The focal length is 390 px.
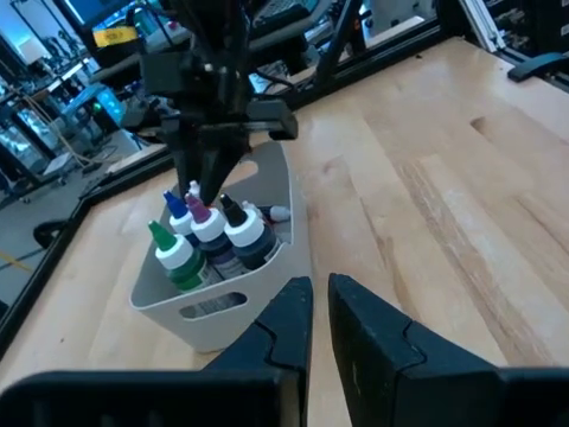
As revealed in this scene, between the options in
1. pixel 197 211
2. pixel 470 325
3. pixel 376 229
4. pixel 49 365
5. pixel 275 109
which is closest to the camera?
pixel 470 325

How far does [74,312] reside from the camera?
1.603 ft

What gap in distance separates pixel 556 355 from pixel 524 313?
0.031 m

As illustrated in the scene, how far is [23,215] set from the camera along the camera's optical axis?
3.682m

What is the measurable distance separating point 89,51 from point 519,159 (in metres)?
1.170

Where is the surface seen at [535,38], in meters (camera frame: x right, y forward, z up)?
(0.401, 0.616, 0.280)

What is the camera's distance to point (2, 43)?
394.0 centimetres

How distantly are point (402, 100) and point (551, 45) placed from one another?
0.303 meters

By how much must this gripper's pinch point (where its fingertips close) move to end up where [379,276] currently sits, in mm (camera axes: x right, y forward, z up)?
(71, 214, -33)

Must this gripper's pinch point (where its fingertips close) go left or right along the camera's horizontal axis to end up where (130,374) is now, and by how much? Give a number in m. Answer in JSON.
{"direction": "left", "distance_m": 0.023}

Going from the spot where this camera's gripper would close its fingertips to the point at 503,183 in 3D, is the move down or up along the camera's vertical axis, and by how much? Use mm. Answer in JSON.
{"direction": "up", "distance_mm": 47}

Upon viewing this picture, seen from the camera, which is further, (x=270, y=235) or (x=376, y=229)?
(x=376, y=229)

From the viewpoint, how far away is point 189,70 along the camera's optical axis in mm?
318

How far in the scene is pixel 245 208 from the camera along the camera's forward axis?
0.999 feet

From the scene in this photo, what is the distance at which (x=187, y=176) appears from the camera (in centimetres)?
38.2

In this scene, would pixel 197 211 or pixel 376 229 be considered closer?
pixel 197 211

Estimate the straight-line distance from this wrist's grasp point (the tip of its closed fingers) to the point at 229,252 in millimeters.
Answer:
213

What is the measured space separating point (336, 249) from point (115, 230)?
41.4 cm

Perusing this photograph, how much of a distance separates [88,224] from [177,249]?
1.591ft

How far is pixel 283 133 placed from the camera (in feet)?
1.181

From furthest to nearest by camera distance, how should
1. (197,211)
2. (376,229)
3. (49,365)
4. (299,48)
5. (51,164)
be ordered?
(51,164), (299,48), (49,365), (376,229), (197,211)

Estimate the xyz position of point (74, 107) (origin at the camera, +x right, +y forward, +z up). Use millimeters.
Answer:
(-2358, 4257, 1188)

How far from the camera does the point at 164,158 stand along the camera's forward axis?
0.730m

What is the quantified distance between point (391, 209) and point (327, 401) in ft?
0.634

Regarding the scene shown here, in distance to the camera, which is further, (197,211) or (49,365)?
(49,365)

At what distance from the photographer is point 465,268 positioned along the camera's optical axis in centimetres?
29.4

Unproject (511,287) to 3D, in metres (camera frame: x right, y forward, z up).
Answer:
(0.158, 0.266, -0.052)
